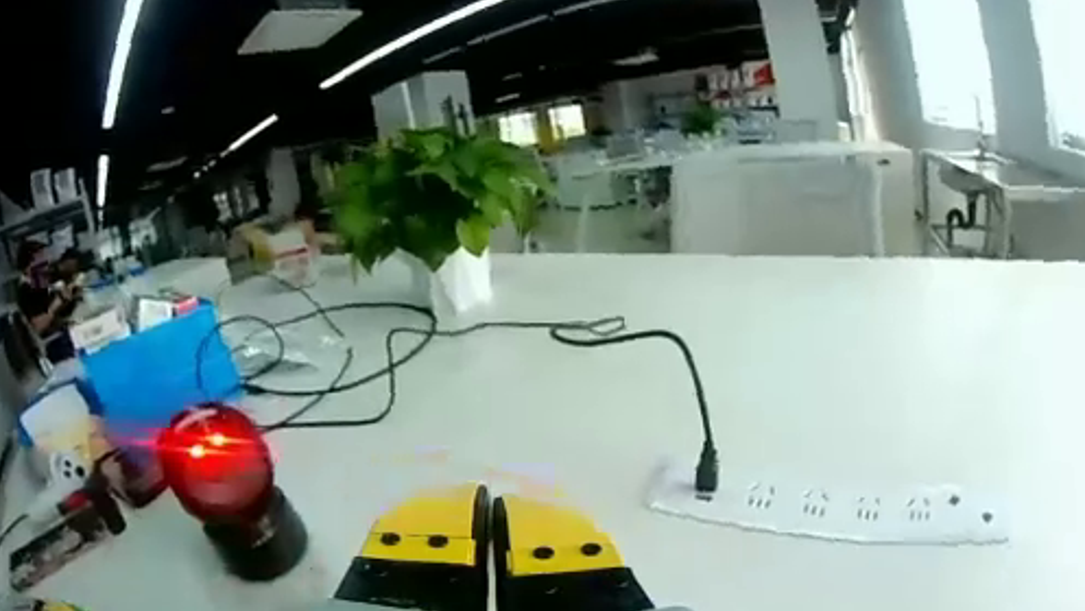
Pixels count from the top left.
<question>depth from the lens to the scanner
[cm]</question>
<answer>24.9 cm</answer>
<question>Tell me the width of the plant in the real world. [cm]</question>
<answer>19.6 cm</answer>
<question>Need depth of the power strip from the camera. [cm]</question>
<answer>22.2 cm</answer>
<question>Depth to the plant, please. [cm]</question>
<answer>66.1 cm</answer>
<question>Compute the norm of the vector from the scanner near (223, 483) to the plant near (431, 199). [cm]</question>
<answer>48.8 cm</answer>
